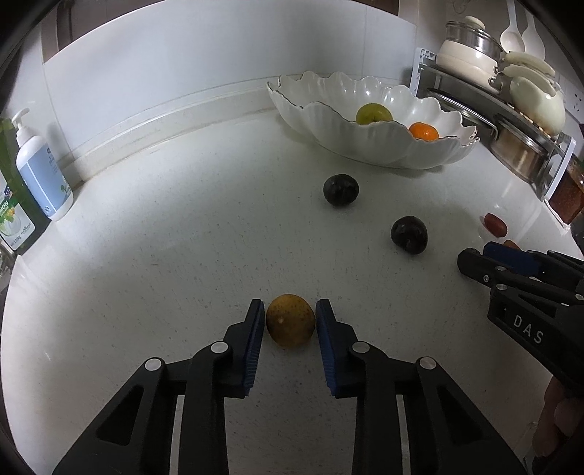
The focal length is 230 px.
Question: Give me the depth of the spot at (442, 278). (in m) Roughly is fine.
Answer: It's about 0.14m away.

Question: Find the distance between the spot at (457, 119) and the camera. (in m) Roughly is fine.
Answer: The depth is 0.22m.

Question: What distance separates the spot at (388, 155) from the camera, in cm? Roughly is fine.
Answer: 18cm from the camera.

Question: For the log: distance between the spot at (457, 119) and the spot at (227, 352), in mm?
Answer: About 385mm.

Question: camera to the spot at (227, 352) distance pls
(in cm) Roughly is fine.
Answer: It's roughly 7cm from the lens.

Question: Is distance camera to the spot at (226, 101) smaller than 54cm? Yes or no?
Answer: Yes

